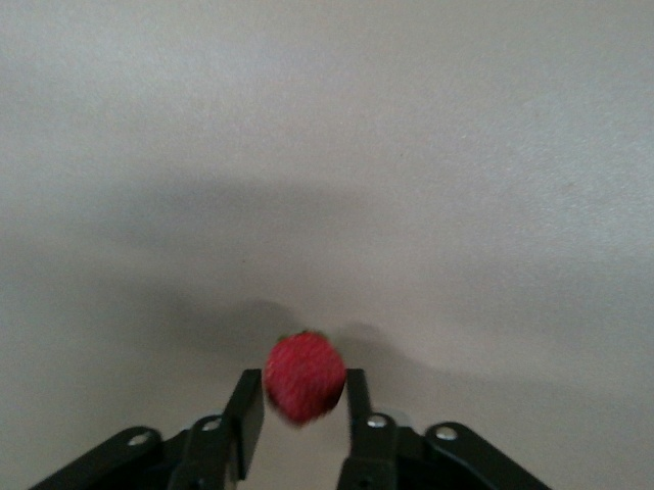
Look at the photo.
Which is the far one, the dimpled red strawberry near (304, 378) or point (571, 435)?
Point (571, 435)

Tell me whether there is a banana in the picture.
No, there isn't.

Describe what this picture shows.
A red strawberry sits between the two black fingers of a gripper, in front of a plain, pale grey surface with soft shadows.

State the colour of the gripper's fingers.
Black

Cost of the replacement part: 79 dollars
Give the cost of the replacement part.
79 dollars

